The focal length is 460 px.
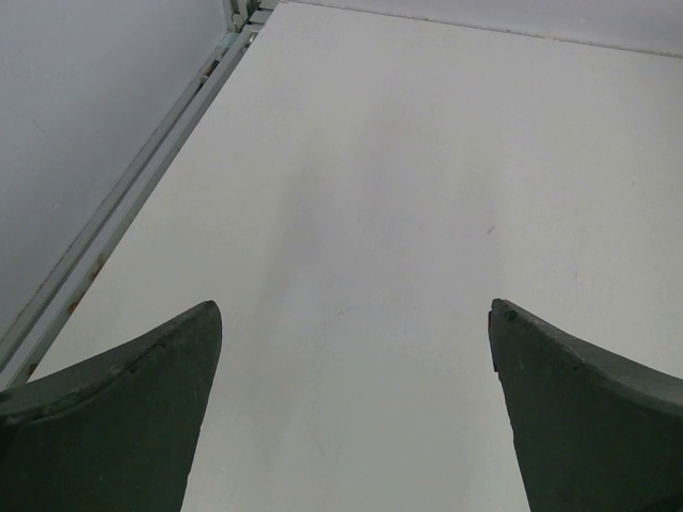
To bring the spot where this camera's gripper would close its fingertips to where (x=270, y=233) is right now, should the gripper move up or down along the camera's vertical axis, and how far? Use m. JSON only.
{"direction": "up", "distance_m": 0.034}

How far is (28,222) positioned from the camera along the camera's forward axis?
31.7 centimetres

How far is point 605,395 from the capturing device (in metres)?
0.080

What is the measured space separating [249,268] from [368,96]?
192 mm

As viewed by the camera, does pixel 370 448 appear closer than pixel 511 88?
Yes

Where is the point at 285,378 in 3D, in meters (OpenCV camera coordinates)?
(-0.031, 0.069, 0.258)

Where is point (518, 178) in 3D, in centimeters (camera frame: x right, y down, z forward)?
(13.3, -5.8, 33.8)

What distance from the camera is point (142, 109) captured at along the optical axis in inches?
15.83

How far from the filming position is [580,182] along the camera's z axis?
0.335m

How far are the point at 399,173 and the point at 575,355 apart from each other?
0.265m

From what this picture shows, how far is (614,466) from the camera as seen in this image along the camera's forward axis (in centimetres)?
7.8

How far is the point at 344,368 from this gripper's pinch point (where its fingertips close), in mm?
120

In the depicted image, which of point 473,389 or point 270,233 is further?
point 270,233

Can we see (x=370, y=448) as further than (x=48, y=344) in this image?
No

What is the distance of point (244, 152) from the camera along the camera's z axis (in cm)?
36.1

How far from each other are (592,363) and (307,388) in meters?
0.185

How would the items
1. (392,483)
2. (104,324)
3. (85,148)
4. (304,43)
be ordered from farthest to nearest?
(304,43) > (85,148) > (104,324) > (392,483)

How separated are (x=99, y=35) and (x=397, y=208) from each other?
25.5 cm

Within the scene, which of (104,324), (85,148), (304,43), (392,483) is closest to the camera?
(392,483)

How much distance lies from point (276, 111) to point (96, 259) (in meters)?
0.181

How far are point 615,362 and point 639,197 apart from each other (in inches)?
11.45

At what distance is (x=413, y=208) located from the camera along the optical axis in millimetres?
326

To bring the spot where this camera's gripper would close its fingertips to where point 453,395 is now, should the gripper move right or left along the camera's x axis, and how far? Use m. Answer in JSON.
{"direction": "right", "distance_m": 0.057}

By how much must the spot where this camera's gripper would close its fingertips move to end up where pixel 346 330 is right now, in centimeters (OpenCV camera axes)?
(-0.1, 2.6, 12.4)

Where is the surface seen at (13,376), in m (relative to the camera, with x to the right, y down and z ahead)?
(-0.205, 0.075, 0.292)

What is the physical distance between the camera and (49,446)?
66mm

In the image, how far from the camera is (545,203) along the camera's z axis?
0.324 m
